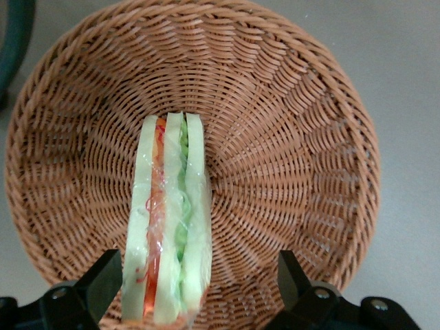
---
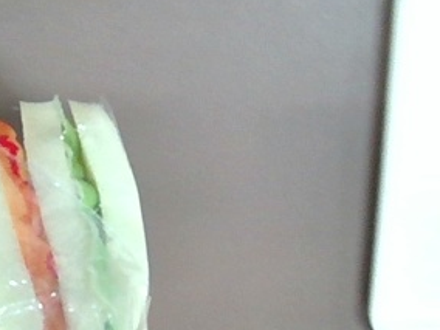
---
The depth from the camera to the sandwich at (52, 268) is 14.4 centimetres.
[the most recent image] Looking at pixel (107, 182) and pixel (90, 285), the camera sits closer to pixel (90, 285).
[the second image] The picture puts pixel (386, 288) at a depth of 43.2 centimetres.
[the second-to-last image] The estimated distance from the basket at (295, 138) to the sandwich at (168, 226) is 13.5 centimetres.
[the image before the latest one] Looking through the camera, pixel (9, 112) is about 25.7 centimetres away.
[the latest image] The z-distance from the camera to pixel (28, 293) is 14.1 centimetres.
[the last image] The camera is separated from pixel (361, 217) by 42.1 centimetres.
